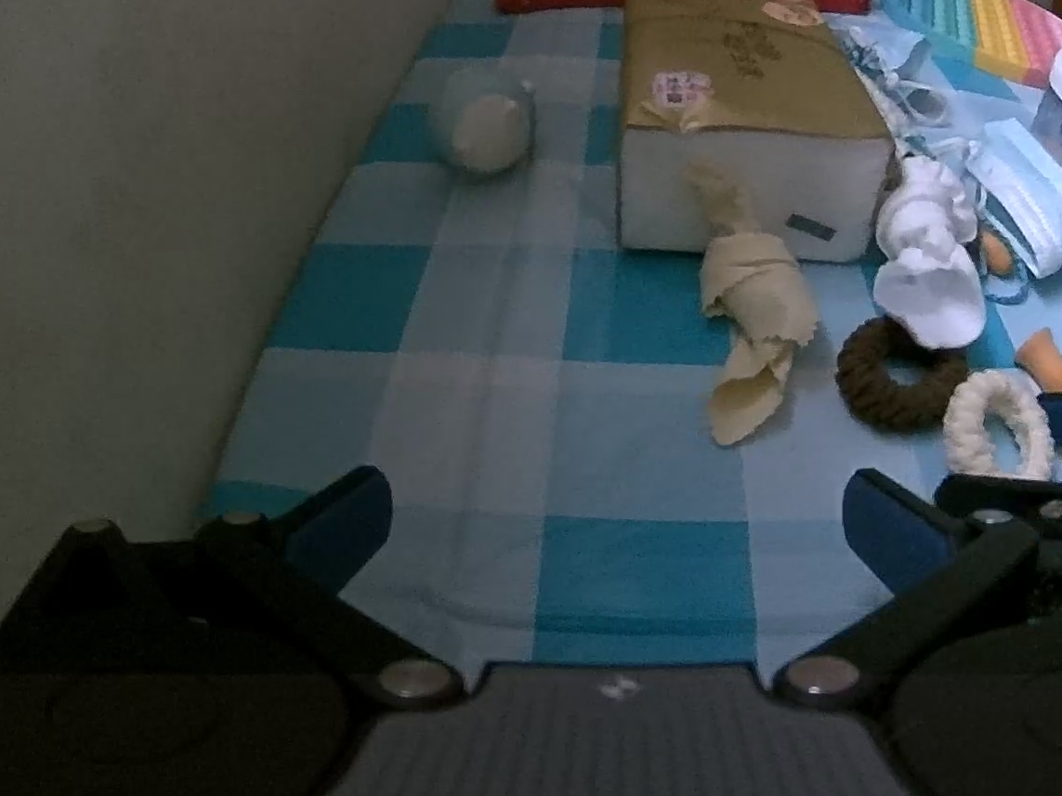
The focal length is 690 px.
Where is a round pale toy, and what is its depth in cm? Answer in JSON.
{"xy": [484, 111], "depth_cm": 26.6}
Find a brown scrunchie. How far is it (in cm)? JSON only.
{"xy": [876, 400], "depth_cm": 19.9}
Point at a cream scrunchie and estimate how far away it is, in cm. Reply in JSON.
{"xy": [985, 392], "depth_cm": 18.9}
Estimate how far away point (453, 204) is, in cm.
28.4
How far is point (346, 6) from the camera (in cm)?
27.9
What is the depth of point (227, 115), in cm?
19.3
